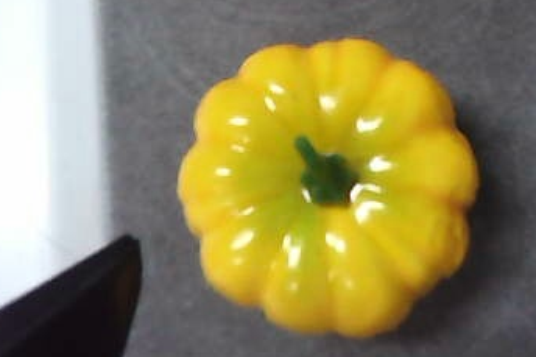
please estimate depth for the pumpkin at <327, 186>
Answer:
It's about 16.7 centimeters away.
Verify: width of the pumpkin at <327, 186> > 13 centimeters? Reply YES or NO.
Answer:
NO
